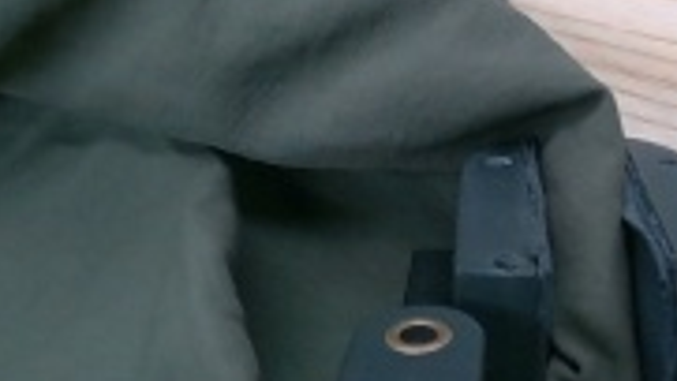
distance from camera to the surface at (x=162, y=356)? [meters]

0.101 m or so.

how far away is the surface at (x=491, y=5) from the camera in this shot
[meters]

I'd say 0.098 m.

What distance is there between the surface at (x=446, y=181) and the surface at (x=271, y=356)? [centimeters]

Somewhere around 2.9 cm.

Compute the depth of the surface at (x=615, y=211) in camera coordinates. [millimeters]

Depth: 85 mm.

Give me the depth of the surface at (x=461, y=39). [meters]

Close to 0.096 m.

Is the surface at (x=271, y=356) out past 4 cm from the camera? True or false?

True.

